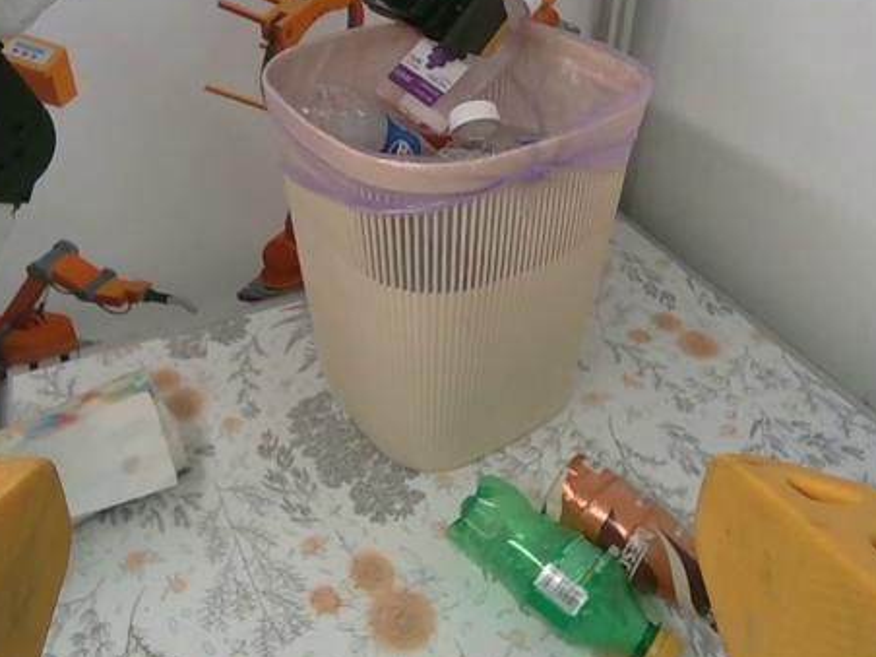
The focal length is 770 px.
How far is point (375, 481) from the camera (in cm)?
62.1
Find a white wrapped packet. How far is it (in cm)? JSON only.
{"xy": [86, 435], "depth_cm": 59.6}
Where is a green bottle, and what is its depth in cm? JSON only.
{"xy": [551, 559], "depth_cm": 49.5}
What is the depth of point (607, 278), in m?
0.839
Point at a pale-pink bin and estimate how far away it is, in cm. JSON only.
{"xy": [454, 316], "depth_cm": 52.8}
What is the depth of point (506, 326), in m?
0.541
